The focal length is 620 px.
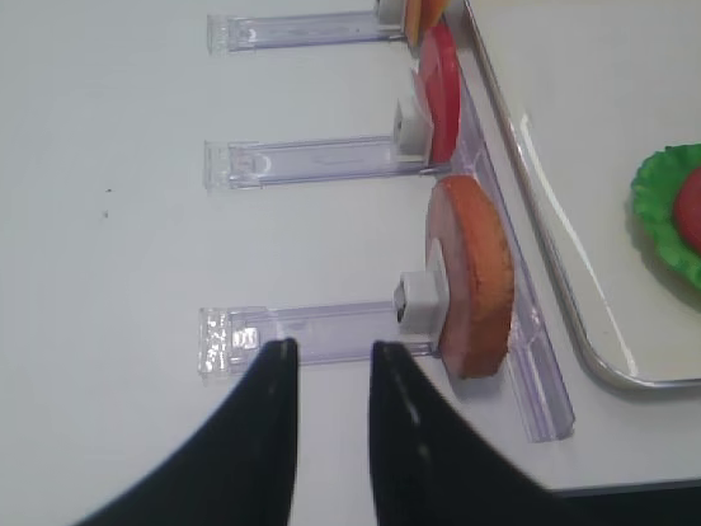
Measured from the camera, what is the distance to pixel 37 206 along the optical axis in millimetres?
404

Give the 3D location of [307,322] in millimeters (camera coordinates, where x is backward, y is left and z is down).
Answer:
(-354, 24, 33)

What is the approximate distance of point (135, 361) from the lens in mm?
346

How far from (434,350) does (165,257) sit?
172 millimetres

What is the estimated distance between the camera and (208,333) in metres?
0.353

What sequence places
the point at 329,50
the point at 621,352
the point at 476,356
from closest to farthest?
the point at 476,356, the point at 621,352, the point at 329,50

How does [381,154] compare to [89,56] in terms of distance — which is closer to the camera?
[381,154]

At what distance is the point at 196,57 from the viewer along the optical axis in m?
0.475

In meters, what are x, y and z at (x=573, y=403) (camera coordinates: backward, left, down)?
(-0.323, -0.111, 0.070)

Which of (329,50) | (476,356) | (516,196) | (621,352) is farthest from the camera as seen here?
(329,50)

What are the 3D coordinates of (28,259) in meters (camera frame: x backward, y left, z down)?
(-0.383, 0.200, -0.002)

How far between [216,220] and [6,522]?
19.3 cm

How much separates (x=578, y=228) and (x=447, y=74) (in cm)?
12.1

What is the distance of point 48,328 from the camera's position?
1.175 ft

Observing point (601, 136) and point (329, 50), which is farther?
point (329, 50)

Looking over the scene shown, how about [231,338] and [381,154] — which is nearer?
[231,338]

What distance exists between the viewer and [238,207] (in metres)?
0.398

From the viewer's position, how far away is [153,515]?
66 millimetres

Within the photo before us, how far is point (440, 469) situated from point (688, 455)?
28.2 centimetres

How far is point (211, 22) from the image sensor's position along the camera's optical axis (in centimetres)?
49.6

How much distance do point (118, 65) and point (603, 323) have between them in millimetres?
387

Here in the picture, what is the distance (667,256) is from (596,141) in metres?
0.103

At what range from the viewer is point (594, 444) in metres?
0.312
